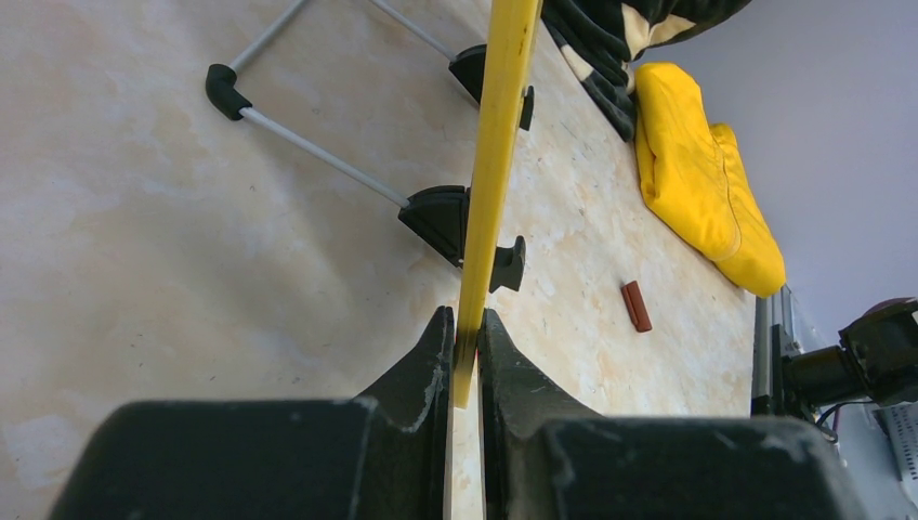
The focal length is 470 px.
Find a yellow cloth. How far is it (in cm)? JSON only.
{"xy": [696, 192], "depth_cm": 52.5}
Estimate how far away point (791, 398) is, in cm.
52.8
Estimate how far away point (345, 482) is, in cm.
3.8
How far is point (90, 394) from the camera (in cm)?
13.0
